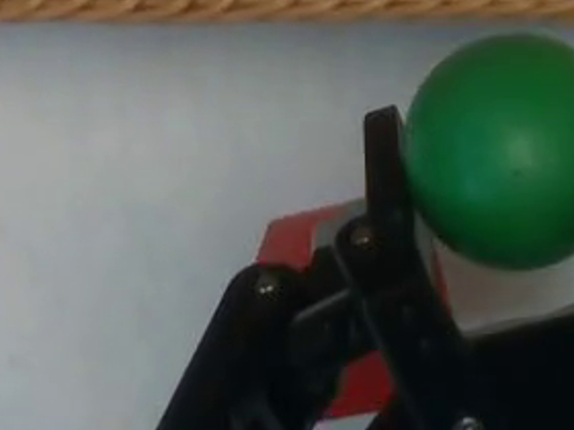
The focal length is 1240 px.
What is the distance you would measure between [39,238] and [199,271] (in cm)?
5.2

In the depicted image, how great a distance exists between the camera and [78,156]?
397mm

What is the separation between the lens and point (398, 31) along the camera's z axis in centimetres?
36.7

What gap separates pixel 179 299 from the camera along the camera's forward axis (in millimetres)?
410

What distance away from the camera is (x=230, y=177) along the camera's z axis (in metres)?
0.39

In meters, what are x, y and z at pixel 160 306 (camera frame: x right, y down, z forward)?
(-0.041, 0.030, 0.412)

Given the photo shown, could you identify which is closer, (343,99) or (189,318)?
(343,99)

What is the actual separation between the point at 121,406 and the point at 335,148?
0.12 metres

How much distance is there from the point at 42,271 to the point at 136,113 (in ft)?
0.21

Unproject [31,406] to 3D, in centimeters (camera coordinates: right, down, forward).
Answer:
(-8.8, 6.6, 43.4)

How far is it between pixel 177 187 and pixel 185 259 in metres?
0.02

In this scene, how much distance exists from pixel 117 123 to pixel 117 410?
0.337 ft

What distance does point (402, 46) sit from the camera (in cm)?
36.9

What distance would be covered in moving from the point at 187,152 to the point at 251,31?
43 millimetres

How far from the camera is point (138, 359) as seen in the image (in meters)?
0.42

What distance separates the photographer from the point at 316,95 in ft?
1.24

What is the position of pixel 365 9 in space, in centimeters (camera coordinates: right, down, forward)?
(1.9, -4.9, 30.5)

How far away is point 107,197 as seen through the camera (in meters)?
0.40

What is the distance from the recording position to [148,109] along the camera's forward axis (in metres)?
0.39
